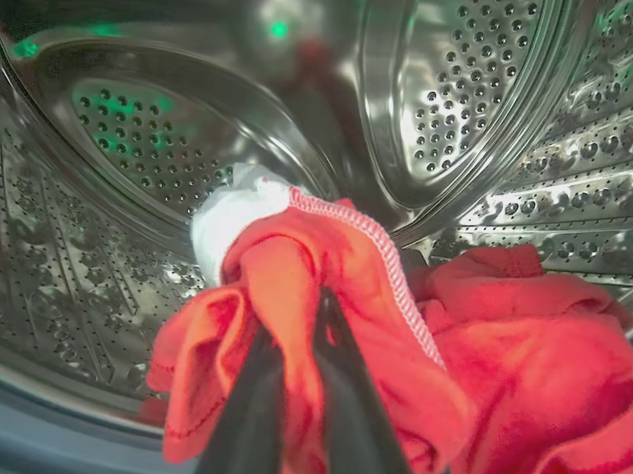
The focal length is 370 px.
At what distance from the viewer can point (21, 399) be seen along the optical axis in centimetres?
14.8

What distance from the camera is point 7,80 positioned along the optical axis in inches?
9.62

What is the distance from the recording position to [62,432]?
6.06 inches

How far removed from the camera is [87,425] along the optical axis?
16.1 centimetres

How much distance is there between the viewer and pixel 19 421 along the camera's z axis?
5.67 inches

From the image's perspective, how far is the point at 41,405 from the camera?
15.3 centimetres
